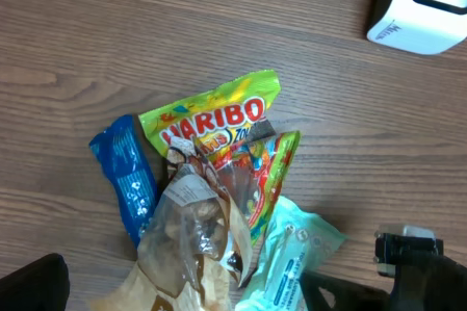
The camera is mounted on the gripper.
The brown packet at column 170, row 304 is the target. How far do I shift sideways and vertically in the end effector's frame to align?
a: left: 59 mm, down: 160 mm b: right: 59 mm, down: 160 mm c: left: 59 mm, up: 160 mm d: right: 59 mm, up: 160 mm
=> a
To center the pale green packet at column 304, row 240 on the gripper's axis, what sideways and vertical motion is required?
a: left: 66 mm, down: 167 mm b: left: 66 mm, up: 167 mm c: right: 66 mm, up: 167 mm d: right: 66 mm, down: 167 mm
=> d
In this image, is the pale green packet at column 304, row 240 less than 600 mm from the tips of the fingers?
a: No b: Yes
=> b
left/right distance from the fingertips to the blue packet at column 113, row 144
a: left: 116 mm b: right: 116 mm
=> a
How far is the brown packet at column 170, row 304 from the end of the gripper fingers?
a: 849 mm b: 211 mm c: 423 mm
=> b
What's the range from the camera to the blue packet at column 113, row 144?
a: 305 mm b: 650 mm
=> a
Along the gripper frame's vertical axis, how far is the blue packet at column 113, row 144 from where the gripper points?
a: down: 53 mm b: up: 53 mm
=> a
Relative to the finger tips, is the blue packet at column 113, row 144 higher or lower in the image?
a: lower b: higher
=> b
